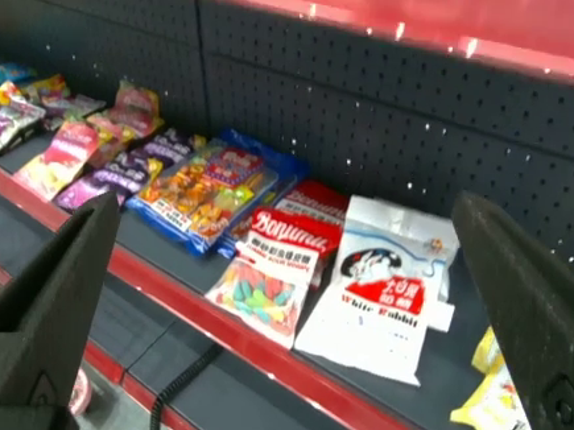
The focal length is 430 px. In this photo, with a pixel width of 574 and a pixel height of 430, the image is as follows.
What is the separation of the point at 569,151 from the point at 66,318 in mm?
555

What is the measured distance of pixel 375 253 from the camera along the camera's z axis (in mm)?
536

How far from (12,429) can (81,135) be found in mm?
770

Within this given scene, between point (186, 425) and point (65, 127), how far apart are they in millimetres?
608

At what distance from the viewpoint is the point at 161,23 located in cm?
71.4

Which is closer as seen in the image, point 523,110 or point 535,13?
point 535,13

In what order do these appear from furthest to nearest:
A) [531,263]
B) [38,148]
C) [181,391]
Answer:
[181,391], [38,148], [531,263]

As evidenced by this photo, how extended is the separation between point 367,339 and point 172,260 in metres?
0.271

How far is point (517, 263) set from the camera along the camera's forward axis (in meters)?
0.100

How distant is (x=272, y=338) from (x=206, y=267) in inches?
5.36

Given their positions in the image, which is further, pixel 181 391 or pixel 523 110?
pixel 181 391

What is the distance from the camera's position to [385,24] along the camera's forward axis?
207 mm

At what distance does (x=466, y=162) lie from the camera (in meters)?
0.572

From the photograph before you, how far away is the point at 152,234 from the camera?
61.2 centimetres

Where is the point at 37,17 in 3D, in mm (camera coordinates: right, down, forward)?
(-531, -421, 898)

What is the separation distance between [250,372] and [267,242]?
443 millimetres

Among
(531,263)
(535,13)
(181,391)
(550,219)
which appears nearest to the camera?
(531,263)

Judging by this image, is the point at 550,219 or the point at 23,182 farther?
the point at 23,182

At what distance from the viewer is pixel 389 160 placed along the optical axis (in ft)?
2.073

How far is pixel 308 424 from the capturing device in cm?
83.3

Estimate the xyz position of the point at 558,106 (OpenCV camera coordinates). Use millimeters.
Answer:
(284, -114, 485)

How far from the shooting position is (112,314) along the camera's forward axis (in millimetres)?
988

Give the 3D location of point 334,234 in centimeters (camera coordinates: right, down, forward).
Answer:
(6.1, 2.5, 56.9)
